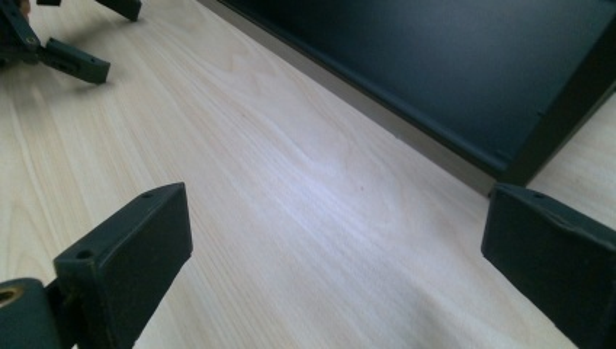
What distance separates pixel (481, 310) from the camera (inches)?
4.9 in or so.
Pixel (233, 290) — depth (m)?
About 0.138 m from the camera.
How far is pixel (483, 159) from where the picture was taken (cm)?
Maybe 15.8 cm.
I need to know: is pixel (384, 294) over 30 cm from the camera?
nope
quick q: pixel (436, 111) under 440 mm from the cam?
yep
